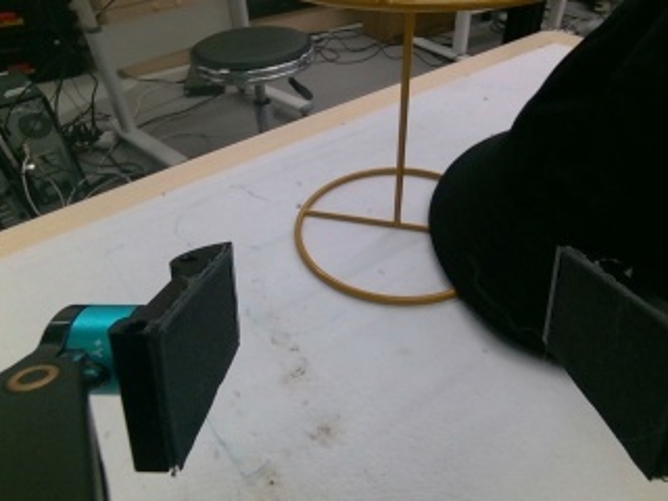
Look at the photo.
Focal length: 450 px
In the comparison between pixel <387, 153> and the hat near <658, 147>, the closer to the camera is the hat near <658, 147>.
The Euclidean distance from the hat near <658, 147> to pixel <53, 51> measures 113.0 in.
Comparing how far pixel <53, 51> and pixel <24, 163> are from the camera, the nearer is pixel <24, 163>.
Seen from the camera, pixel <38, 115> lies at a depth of 55.3 in.
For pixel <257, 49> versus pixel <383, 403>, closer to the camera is pixel <383, 403>.
